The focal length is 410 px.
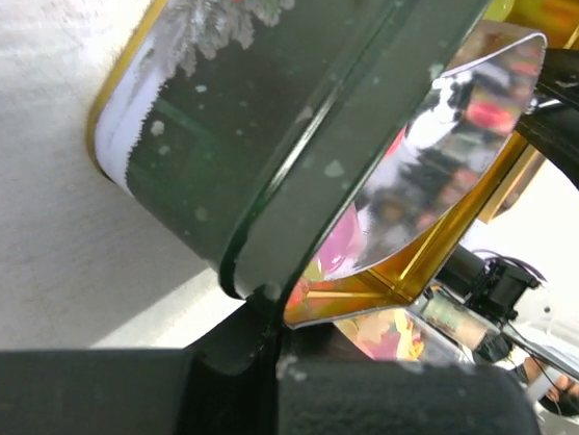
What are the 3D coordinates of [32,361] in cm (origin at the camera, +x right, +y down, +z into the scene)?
(-2.1, 1.2, 3.3)

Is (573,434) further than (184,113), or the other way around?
(573,434)

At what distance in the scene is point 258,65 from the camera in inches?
2.63

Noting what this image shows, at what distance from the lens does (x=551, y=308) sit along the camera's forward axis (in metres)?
0.456

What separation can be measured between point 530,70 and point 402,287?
115 mm

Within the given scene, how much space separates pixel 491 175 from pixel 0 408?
0.215m

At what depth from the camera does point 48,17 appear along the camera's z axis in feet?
0.225

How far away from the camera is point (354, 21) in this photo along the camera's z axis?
6.1 cm

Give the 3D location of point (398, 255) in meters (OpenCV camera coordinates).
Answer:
(0.056, 0.020, 0.209)

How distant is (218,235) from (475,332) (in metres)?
0.893

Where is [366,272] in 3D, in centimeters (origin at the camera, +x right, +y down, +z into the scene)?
(3.9, 2.7, 20.3)

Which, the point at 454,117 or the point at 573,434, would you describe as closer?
the point at 454,117

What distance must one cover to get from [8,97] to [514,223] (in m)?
0.878

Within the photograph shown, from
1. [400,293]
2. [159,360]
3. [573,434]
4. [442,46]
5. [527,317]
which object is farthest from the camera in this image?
[573,434]

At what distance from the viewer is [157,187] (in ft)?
0.242

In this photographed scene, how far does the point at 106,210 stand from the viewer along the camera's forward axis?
10.0cm

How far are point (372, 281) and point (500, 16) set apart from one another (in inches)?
5.61

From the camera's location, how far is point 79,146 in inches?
3.35

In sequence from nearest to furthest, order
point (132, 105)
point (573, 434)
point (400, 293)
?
point (132, 105) < point (400, 293) < point (573, 434)

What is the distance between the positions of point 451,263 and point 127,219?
526 mm

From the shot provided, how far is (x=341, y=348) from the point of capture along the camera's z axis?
0.078 meters

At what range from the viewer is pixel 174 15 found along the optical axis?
0.078 m

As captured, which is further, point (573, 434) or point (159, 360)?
point (573, 434)
